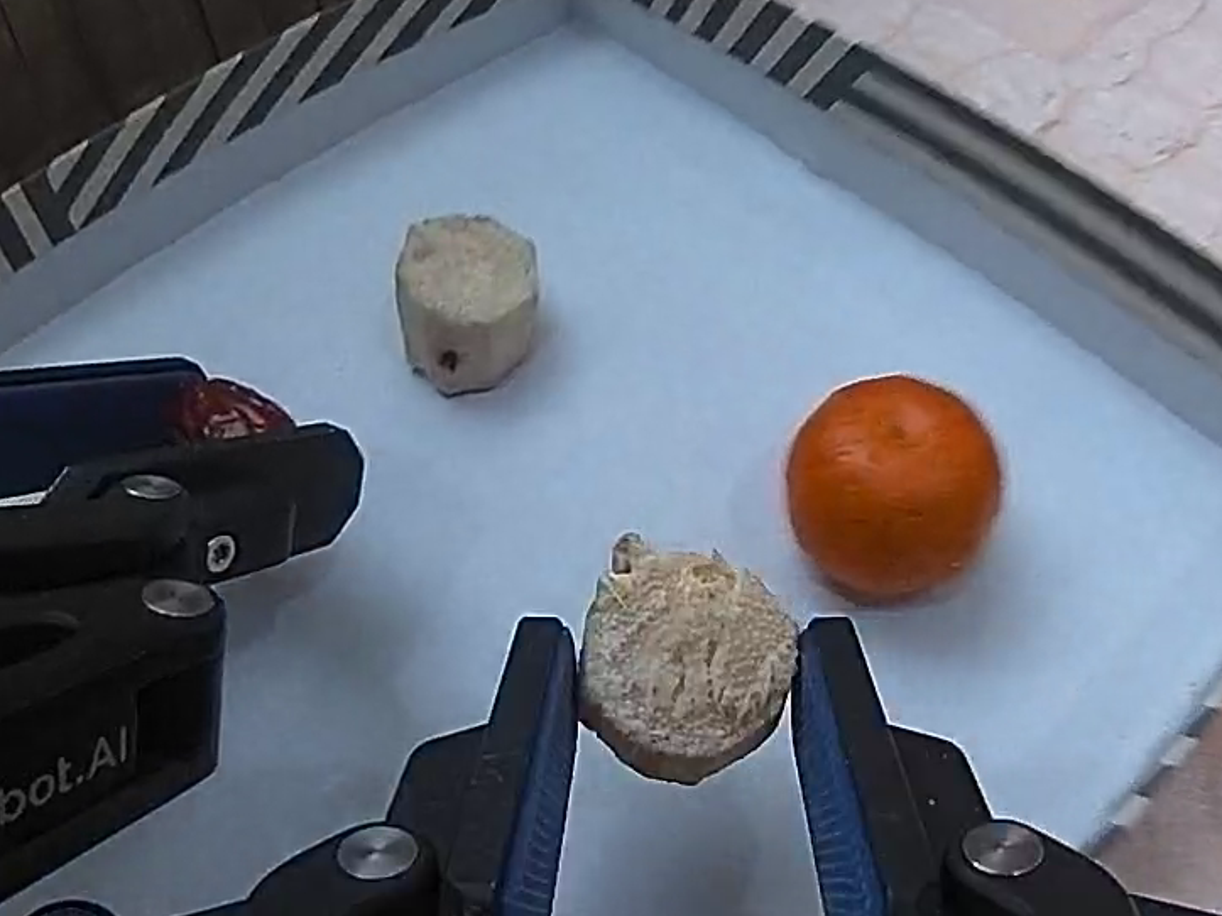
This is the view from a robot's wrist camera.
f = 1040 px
Q1. Please say which way the orange near <894, 474> must be moved horizontally for it to be centred in this photo.
A1. left

Q2. Relative to the orange near <894, 474>, which way is the plastic-wrapped white radish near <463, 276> in the photo: right or left?
A2. left

Q3. Is the plastic-wrapped white radish narrow enough relative to a 1 centimeter gripper opening?
A3. no

Q4. Hey, can you tell me if the orange near <894, 474> is wider than 2 centimeters?
A4. yes

Q5. I need the image direction: is the plastic-wrapped white radish up or down from the orange near <894, 474> in this shot?
A5. up

